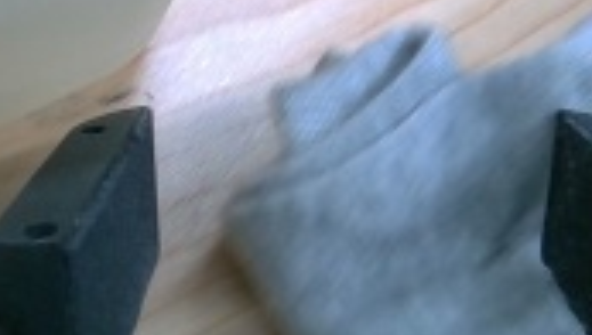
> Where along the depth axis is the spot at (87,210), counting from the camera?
2.8 in.
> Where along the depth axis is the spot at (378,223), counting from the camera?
4.0 in.
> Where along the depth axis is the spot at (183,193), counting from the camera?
4.9 in.
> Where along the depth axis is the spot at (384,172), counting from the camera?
4.0 in.
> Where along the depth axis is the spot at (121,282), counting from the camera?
3.2 in.
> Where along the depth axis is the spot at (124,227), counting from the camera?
3.3 in.
